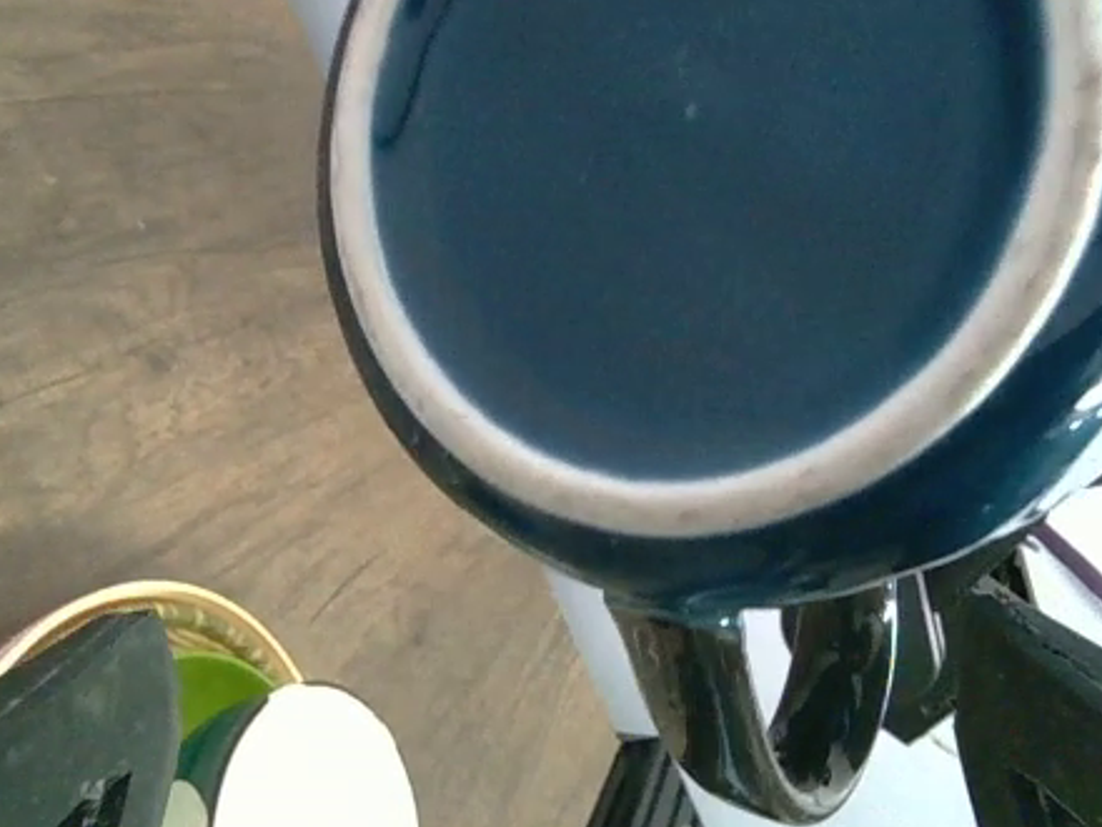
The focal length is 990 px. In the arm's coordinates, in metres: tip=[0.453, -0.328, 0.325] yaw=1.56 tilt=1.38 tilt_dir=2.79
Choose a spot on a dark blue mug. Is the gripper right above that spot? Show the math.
Dark blue mug: at (780, 134)
Where the gripper would land: (564, 664)
Error right in the picture ≈ -0.030 m, ignoring height (the point only appears right of the landing spot because of the viewpoint)
Error up in the picture ≈ 0.024 m
Picture right, in the arm's axes = (cos(yaw), sin(yaw)) = (cos(1.56), sin(1.56)) = (0.011, 1.000)
Picture up, in the arm's axes = (-sin(yaw), cos(yaw)) = (-1.000, 0.011)
Move = error right · picture right + error up · picture up = -0.030 · (0.011, 1.000) + 0.024 · (-1.000, 0.011) = (-0.024, -0.030) m
Goal = tip + move = (0.453, -0.328) + (-0.024, -0.030) = (0.429, -0.358) m
Length of the move = √((-0.024)² + (-0.030)²) = 0.038 m
Lined up (within 0.02 m)? 0.038 ≥ 0.02, so no
